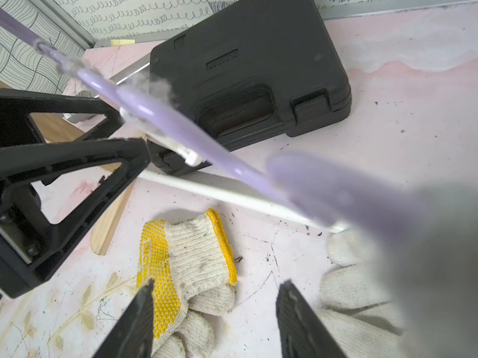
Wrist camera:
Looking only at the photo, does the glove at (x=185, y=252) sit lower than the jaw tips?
no
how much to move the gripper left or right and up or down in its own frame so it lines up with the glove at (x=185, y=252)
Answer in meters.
0.031 meters to the left, then 0.138 meters down
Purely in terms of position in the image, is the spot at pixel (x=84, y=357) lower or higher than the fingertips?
lower
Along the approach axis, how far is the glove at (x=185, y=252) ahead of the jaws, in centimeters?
15.0 centimeters
